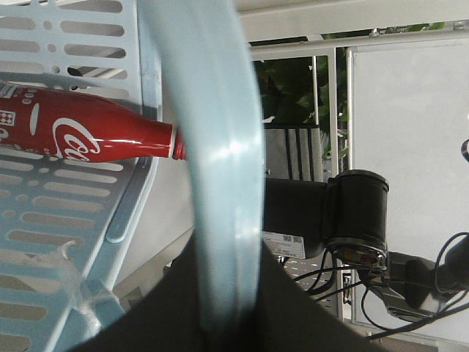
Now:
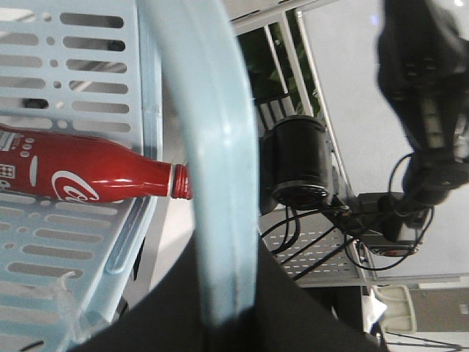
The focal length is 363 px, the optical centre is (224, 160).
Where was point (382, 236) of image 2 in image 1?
[404, 300]
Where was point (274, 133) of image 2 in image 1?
[338, 184]
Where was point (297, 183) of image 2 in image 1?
[355, 240]
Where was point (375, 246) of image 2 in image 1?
[394, 307]
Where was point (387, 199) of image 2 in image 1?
[415, 263]
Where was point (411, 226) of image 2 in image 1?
[437, 298]
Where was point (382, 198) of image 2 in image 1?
[410, 261]
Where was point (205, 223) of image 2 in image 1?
moved
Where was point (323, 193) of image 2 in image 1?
[379, 256]
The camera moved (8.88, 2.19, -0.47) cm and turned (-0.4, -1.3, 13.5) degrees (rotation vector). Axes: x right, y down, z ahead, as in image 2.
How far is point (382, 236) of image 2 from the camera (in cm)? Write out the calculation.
Match in image 1: (404, 300)
Lens distortion: small
Without the rotation = (404, 300) rotated by (0.4, 1.3, -13.5) degrees = (442, 252)
Parallax in x = 442 - 382 = 60 px
Pixels from centre = 442 - 224 = 218 px
Depth = (focal length * move right - pixels from centre * move ahead) / parallax = (363 * 8.88 - 218 * (-0.47)) / 60 = (3223.44 - (-102.46)) / 60 = 3325.9 / 60 = 55.4 cm
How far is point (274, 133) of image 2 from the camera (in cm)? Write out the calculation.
Match in image 1: (338, 184)
Lens distortion: small
Without the rotation = (338, 184) rotated by (0.4, 1.3, -13.5) degrees = (349, 153)
Parallax in x = 349 - 274 = 75 px
Pixels from centre = 349 - 224 = 125 px
Depth = (focal length * move right - pixels from centre * move ahead) / parallax = (363 * 8.88 - 125 * (-0.47)) / 75 = (3223.44 - (-58.75)) / 75 = 3282.19 / 75 = 43.8 cm
